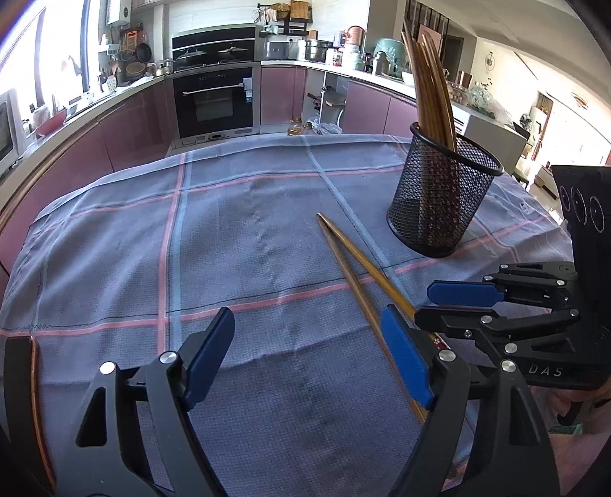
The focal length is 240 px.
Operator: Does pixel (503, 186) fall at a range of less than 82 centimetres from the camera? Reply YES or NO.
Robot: YES
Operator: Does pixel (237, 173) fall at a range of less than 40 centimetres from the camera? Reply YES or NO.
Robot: YES
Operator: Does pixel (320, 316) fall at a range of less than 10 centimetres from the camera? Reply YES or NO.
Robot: NO
